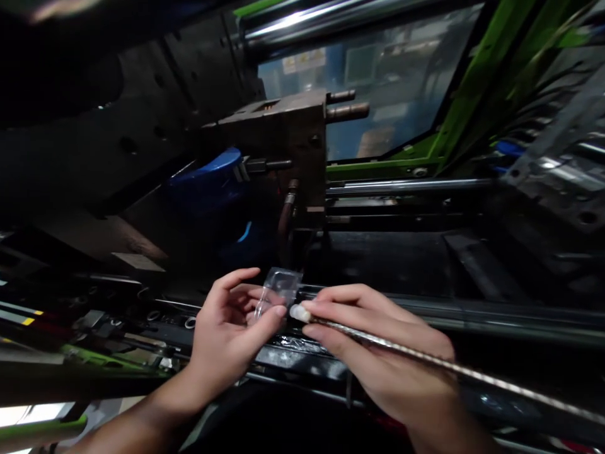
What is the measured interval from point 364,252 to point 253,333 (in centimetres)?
93.5

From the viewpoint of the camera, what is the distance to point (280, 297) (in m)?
0.234

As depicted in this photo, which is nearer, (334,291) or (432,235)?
(334,291)

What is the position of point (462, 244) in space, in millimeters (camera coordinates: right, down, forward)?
(634, 92, 997)

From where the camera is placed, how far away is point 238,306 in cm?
21.9

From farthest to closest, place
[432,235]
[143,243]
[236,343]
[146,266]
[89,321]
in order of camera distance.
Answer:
[432,235]
[89,321]
[146,266]
[143,243]
[236,343]

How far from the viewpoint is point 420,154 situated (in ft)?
3.484

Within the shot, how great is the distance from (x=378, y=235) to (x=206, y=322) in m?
1.023

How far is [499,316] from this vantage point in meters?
0.471

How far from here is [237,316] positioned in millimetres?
216

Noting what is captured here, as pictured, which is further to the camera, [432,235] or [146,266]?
[432,235]

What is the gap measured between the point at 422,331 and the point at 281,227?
0.726ft

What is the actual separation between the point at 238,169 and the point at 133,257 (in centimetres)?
24.3

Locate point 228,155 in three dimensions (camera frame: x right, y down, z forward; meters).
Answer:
(-0.114, -0.145, 0.285)

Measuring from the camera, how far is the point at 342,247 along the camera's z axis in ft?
3.563

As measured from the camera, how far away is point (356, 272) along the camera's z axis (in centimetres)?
104.0

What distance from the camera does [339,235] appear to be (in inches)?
43.72

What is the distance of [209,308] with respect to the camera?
18.2 centimetres

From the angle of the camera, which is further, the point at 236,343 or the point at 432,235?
the point at 432,235

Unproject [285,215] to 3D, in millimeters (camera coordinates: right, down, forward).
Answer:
(-30, -26, 327)

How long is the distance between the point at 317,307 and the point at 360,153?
300.4 centimetres

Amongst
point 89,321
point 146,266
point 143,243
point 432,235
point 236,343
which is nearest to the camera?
point 236,343

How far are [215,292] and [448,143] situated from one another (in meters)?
1.212
